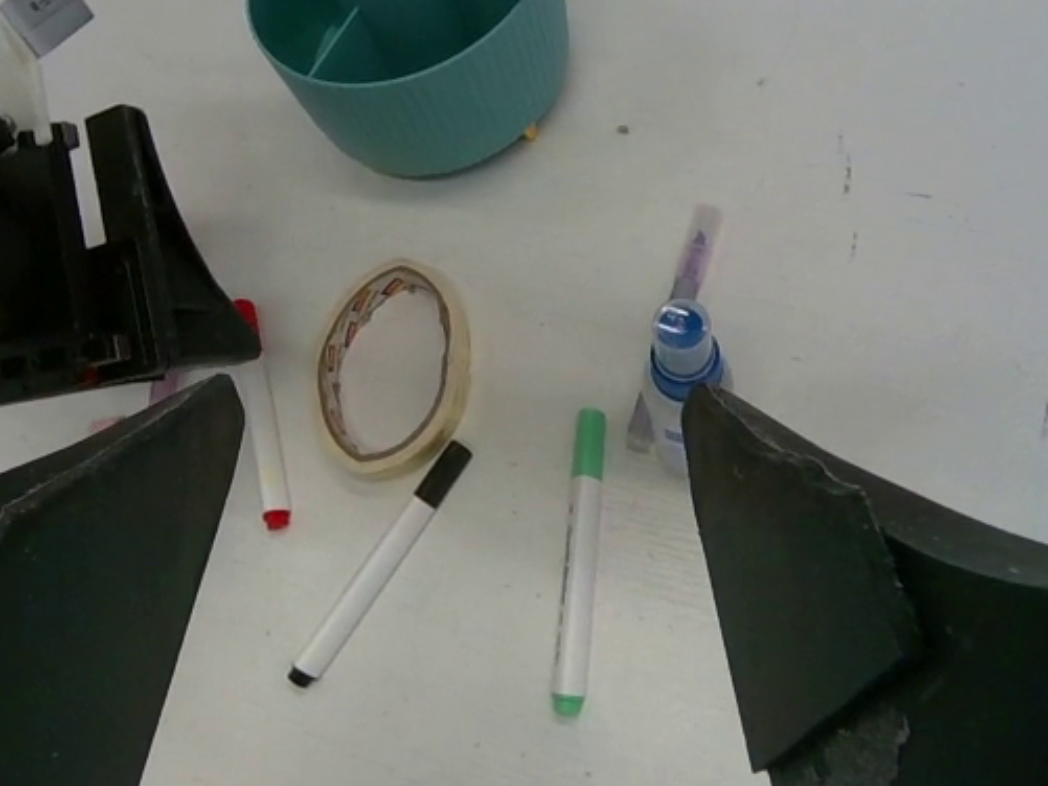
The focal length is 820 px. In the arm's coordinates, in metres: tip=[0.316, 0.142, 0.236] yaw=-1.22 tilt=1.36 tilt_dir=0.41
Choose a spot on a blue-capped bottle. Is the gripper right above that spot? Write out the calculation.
Blue-capped bottle: at (687, 352)
Spot straight below the gripper: (610, 583)
Offset right in the picture ≈ 0.041 m
Offset up in the picture ≈ 0.046 m
Picture right, in the arm's axes = (cos(yaw), sin(yaw)) = (cos(-1.22), sin(-1.22)) = (0.344, -0.939)
Picture up, in the arm's axes = (-sin(yaw), cos(yaw)) = (0.939, 0.344)
Move = offset right × picture right + offset up × picture up = 0.041 × (0.344, -0.939) + 0.046 × (0.939, 0.344) = (0.057, -0.023) m
Goal = tip + move = (0.316, 0.142) + (0.057, -0.023) = (0.373, 0.119) m
Distance to move = √(0.057² + (-0.023)²) = 0.061 m
Lined up (within 0.02 m)? 0.061 ≥ 0.02, so no
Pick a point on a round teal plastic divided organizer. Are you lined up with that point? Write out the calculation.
Round teal plastic divided organizer: at (413, 53)
Spot straight below the gripper: (610, 583)
Offset right in the picture ≈ -0.072 m
Offset up in the picture ≈ 0.238 m
Picture right, in the arm's axes = (cos(yaw), sin(yaw)) = (cos(-1.22), sin(-1.22)) = (0.344, -0.939)
Picture up, in the arm's axes = (-sin(yaw), cos(yaw)) = (0.939, 0.344)
Move = offset right × picture right + offset up × picture up = -0.072 × (0.344, -0.939) + 0.238 × (0.939, 0.344) = (0.199, 0.149) m
Goal = tip + move = (0.316, 0.142) + (0.199, 0.149) = (0.515, 0.291) m
Distance to move = √(0.199² + 0.149²) = 0.249 m
Lined up (within 0.02 m)? 0.249 ≥ 0.02, so no
